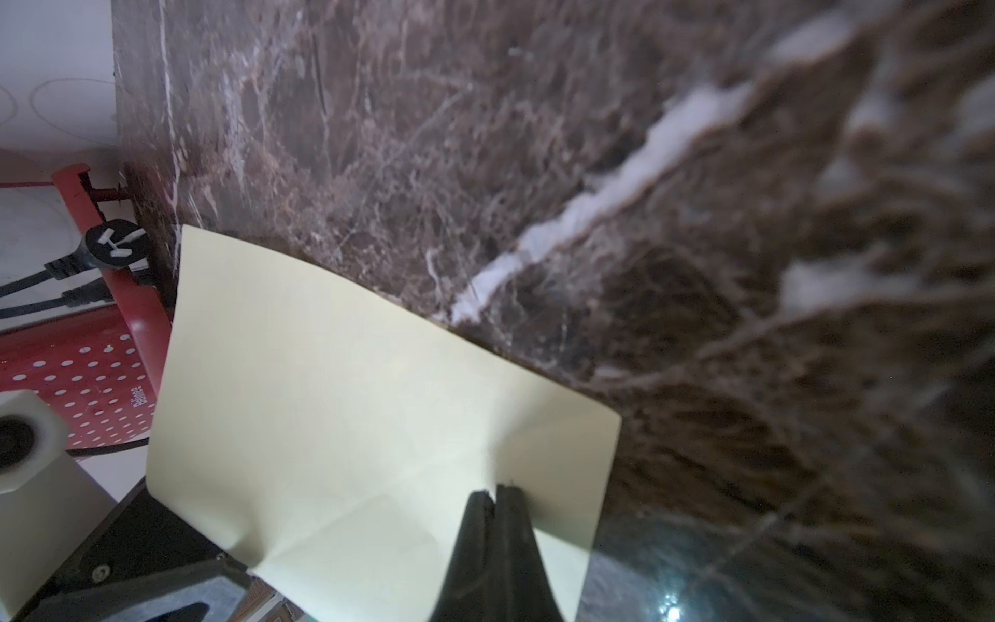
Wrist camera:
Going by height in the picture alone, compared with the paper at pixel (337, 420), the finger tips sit lower.
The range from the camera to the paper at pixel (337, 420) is 13.2 cm.
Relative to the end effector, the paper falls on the left.
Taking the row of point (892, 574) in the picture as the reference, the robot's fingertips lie above it.
